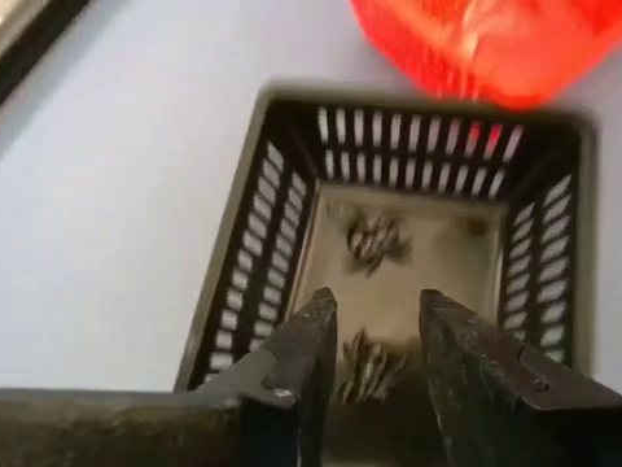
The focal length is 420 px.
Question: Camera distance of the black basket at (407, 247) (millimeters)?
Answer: 179 mm.

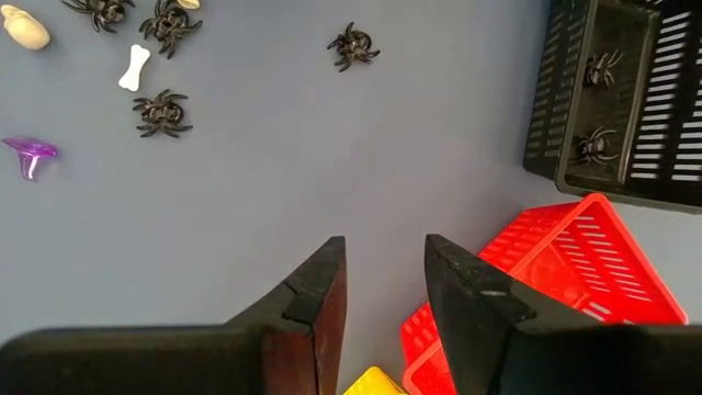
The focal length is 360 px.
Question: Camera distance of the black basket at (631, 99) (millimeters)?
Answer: 259 mm.

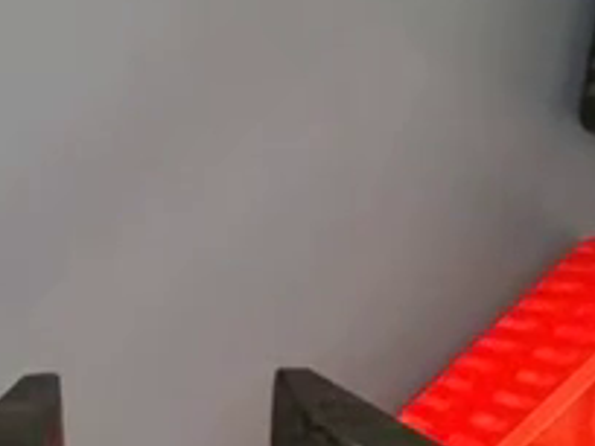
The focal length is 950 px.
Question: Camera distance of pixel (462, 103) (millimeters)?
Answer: 255 mm.

